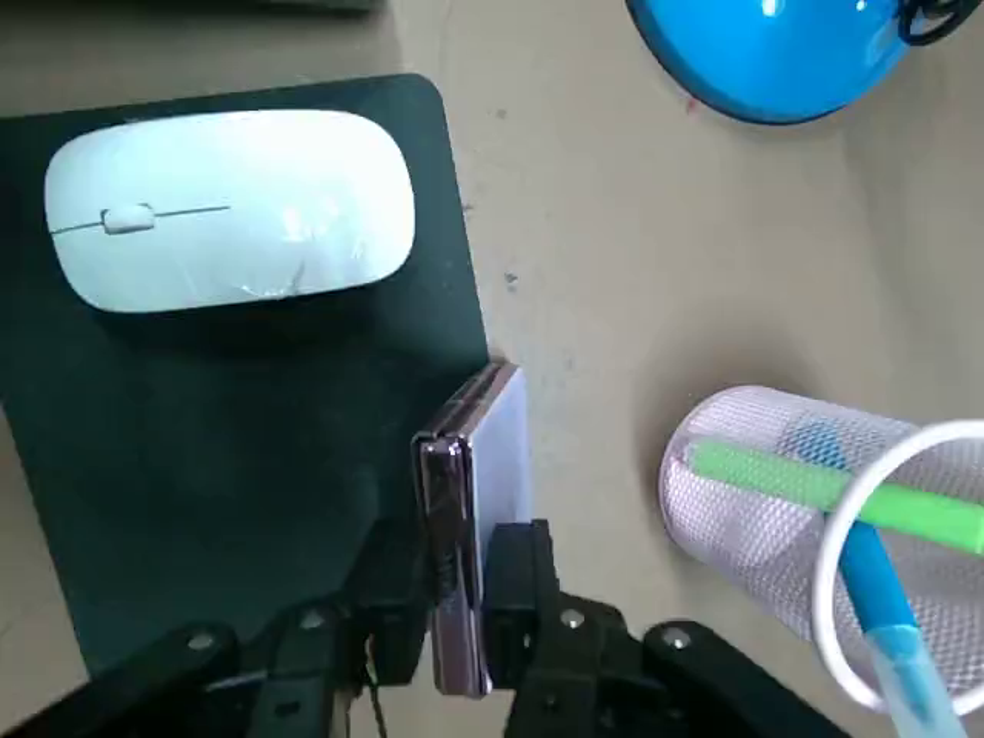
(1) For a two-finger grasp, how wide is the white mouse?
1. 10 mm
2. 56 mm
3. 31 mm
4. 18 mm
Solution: 2. 56 mm
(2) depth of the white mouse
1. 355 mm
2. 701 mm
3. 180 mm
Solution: 3. 180 mm
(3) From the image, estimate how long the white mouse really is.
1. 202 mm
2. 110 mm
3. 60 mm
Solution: 2. 110 mm
